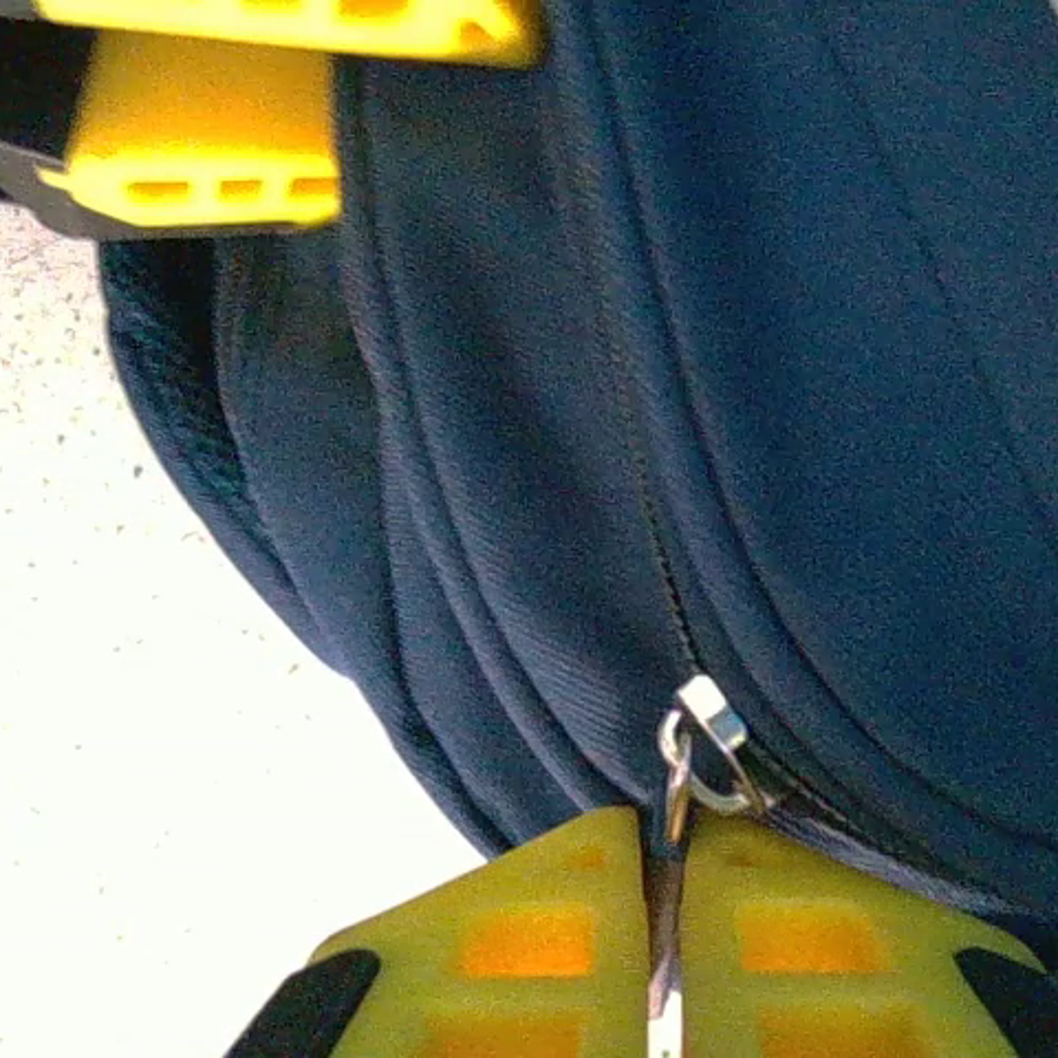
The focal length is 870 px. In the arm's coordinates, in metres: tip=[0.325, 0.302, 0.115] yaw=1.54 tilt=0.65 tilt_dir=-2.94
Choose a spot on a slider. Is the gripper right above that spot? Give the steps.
Slider: at (706, 728)
Where the gripper would land: (737, 771)
Error right in the image ≈ 0.007 m (measured parallel to the ground, though from here the point appears left of the landing spot)
Error up in the image ≈ 0.014 m
Image right, in the arm's axes = (cos(yaw), sin(yaw)) = (cos(1.54), sin(1.54)) = (0.031, 1.000)
Image up, in the arm's axes = (-sin(yaw), cos(yaw)) = (-1.000, 0.031)
Move = error right × image right + error up × image up = 0.007 × (0.031, 1.000) + 0.014 × (-1.000, 0.031) = (-0.014, 0.007) m
New position = tip + move = (0.325, 0.302) + (-0.014, 0.007) = (0.311, 0.309) m
Distance to move = √((-0.014)² + 0.007²) = 0.016 m
Lined up (within 0.02 m)? 0.016 < 0.02, so yes
